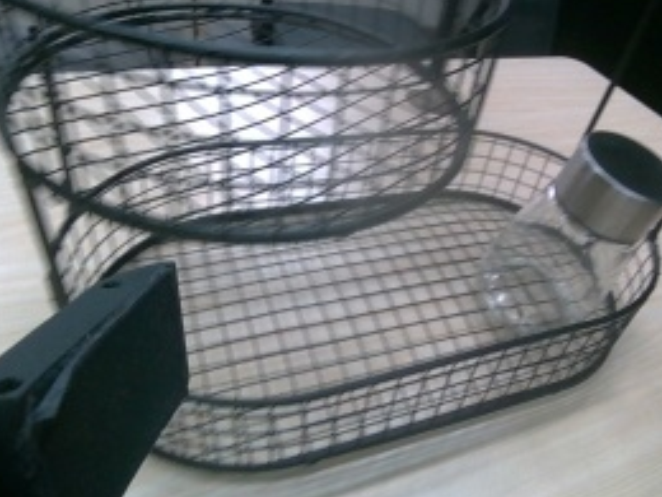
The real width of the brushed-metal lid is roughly two inches.
